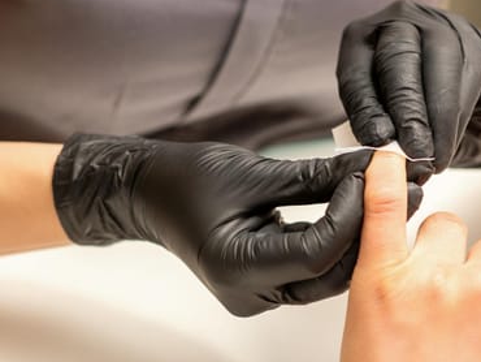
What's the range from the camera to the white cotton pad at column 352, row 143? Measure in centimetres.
59.2 centimetres
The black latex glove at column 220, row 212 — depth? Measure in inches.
21.9 inches
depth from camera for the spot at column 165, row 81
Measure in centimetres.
69.4 centimetres
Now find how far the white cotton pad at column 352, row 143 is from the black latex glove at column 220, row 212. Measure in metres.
0.083 metres
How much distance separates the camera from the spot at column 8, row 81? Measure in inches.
25.6 inches
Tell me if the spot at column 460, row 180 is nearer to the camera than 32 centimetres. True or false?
false
